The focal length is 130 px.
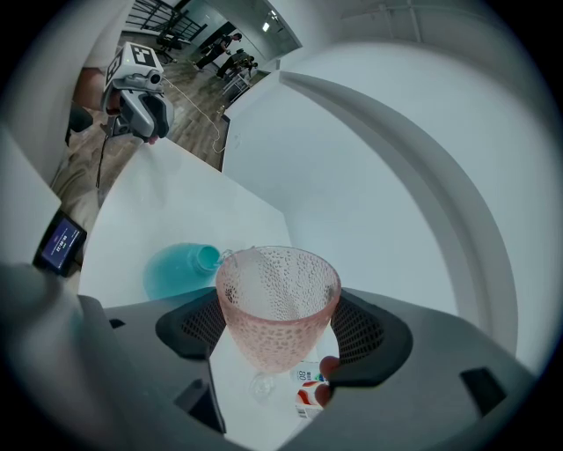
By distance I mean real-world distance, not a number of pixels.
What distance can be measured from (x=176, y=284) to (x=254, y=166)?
3.809 feet

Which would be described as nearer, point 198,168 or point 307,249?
point 198,168

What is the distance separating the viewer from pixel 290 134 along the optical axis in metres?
1.00

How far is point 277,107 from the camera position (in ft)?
4.51

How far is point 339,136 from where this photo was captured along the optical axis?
716 mm

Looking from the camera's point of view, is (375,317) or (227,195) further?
(227,195)

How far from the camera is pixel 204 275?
108 mm

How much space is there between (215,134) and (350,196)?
226.3 centimetres

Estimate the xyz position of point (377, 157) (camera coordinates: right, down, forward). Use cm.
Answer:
(49.8, -33.4, 54.7)

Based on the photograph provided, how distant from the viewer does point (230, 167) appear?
1402 mm

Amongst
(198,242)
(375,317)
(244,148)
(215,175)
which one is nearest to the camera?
(375,317)

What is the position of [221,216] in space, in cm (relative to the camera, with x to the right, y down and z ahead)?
(-15.2, -1.8, 33.2)

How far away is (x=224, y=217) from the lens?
342mm

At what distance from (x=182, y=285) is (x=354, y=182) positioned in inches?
27.90

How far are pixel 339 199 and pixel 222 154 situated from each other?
1.83 meters

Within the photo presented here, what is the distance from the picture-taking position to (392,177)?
48.2cm

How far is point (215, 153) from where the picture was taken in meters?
1.65

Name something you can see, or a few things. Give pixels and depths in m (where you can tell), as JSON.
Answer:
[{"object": "cup", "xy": [277, 305], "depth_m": 0.108}, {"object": "container", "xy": [181, 269], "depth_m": 0.104}, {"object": "small labelled bottle", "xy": [308, 387]}]
